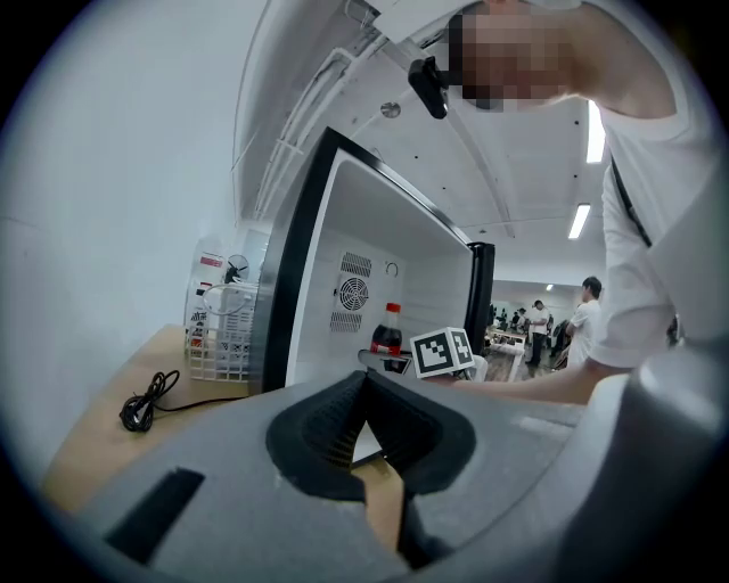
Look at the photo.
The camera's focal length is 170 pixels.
How far is the cola bottle at (387, 331) from me, looking through this camera?
33.1cm

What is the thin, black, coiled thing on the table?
It is a cable.

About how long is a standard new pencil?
A standard new pencil is about 19 centimetres long.

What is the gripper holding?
Nothing

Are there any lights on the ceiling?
Yes, there are bright lights on the ceiling.

dist the fridge at (332, 263) to the cola bottle at (387, 331)?
20.0cm

Is the separation between the fridge at (332, 263) and the camera under 70cm?
yes

